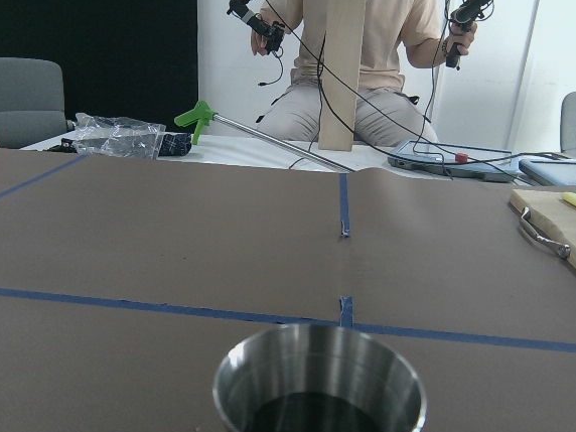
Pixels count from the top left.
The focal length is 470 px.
Prompt: How much deeper does the spot at pixel x=556, y=176 sit in the image than the spot at pixel x=61, y=307? No need to be exact. Spell it out.
Response: Six hundred eighty-nine millimetres.

Prompt: How much deeper does the spot at pixel x=520, y=92 sit in the image than the spot at pixel x=333, y=291? No need to be exact. Spell it out.
Response: Two thousand seventy-four millimetres.

Prompt: How much deeper does the spot at pixel x=481, y=194 sit in the image than the spot at pixel x=132, y=273? No need to be exact. Spell it out.
Response: Two hundred forty-two millimetres.

Prompt: Let me know the depth of the spot at pixel x=425, y=358. No need to be exact. Spell it out.
Response: Three hundred two millimetres.

